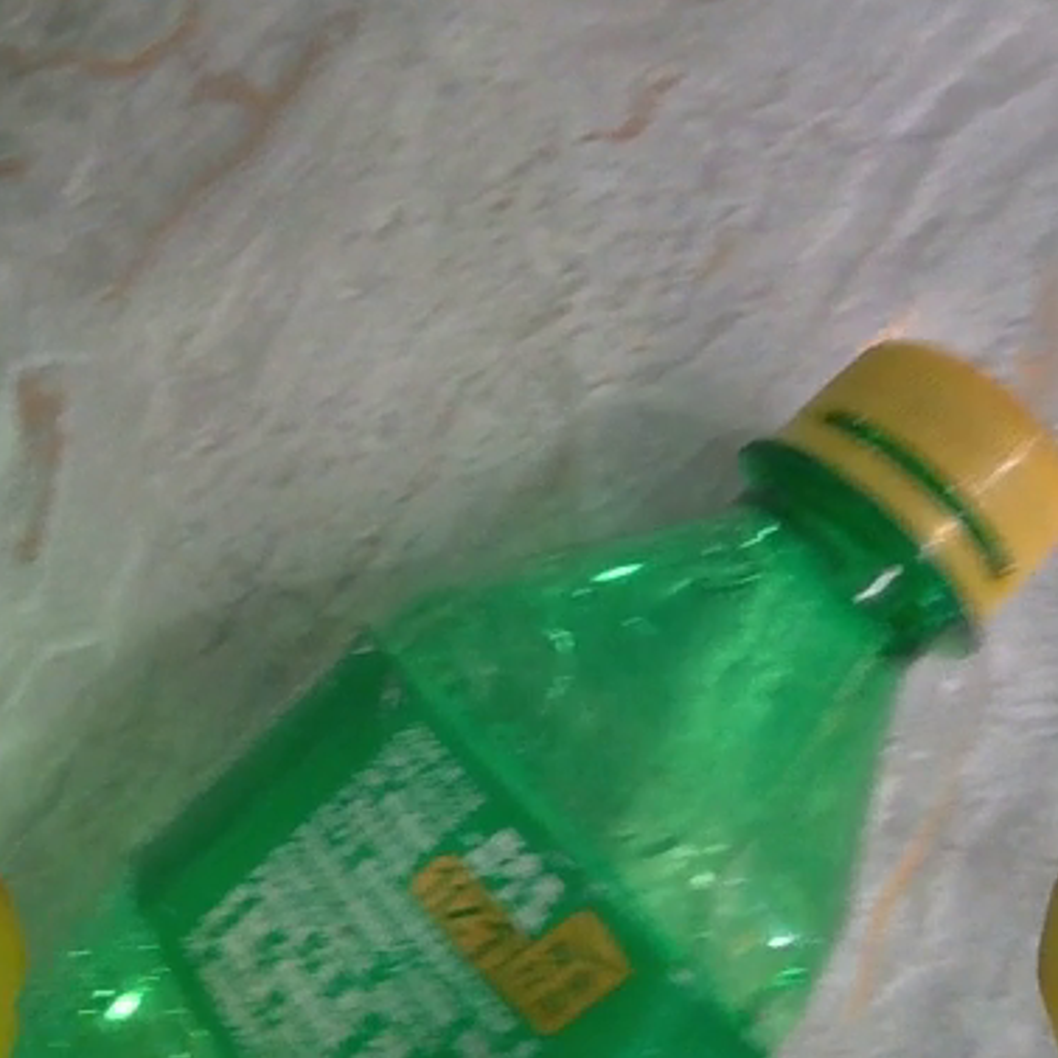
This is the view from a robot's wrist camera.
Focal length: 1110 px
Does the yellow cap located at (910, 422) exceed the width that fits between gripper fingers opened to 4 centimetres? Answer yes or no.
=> no
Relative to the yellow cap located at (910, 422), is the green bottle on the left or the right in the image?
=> left
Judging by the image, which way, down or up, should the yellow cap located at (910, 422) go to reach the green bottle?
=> down
